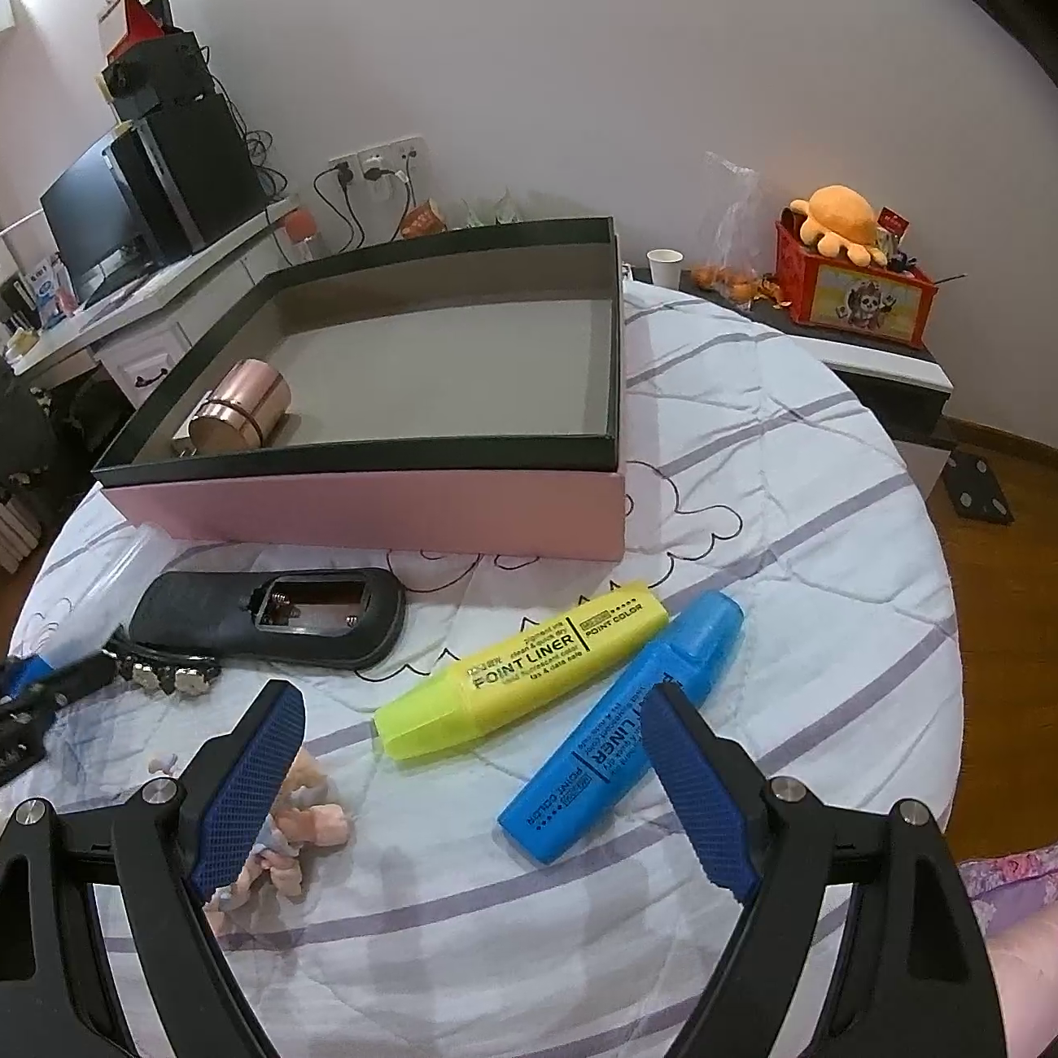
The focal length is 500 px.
### After applying np.flipud to the image, which would appear higher, the copper cylinder located at (241, 413) or the yellow highlighter located at (508, 681)?
the yellow highlighter

### Would nudging the camera leftward bring the copper cylinder located at (241, 413) closer to the middle of the view?
yes

### If a printed copy of the photo were rotated by 180 degrees twice, where would the copper cylinder located at (241, 413) be, left or right?
left

### If a horizontal line sweeps up the photo from its bottom edge, which would it touch first, the blue highlighter located at (602, 758) or the copper cylinder located at (241, 413)?
the blue highlighter

